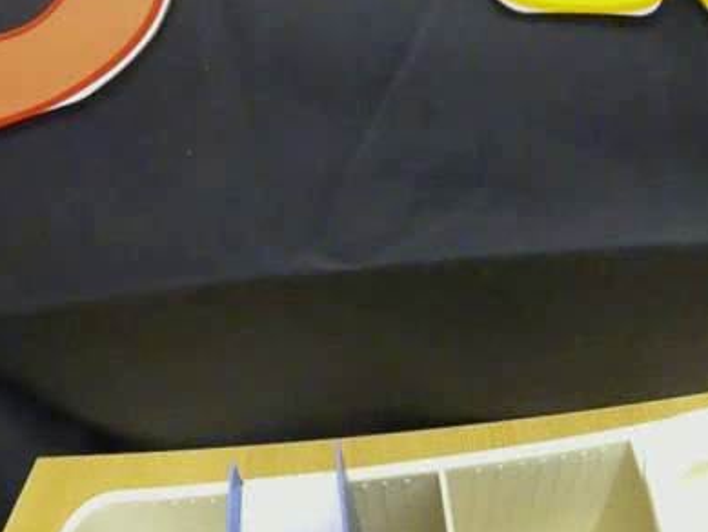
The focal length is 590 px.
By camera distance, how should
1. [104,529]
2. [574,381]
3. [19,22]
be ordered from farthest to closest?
[574,381] > [19,22] > [104,529]

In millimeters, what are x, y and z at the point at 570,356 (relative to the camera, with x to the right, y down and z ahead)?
(166, 69, 413)

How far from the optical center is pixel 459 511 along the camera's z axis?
8.42 inches

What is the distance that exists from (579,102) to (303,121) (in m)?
0.170

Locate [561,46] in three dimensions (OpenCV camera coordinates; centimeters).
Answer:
(13.0, -15.7, 31.6)

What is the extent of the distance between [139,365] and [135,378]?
16 mm

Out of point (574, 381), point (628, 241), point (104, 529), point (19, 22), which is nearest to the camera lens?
point (104, 529)

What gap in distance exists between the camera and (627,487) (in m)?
0.210

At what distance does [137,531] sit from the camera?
20.9 centimetres

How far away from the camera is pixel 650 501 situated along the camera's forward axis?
0.635 ft

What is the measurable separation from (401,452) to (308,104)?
11.58 inches

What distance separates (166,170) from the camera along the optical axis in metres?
0.346

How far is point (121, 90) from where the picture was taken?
32.1 centimetres

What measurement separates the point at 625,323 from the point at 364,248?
0.669 ft

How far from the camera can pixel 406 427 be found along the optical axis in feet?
1.474

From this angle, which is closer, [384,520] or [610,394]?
[384,520]

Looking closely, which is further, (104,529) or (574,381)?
(574,381)

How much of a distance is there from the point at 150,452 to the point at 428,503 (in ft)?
1.082

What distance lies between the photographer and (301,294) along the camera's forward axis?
0.382m

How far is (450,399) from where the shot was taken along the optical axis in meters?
0.434

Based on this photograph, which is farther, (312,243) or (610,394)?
(610,394)

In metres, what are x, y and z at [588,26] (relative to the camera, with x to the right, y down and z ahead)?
(0.149, -0.174, 0.309)

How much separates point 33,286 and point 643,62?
1.490 feet
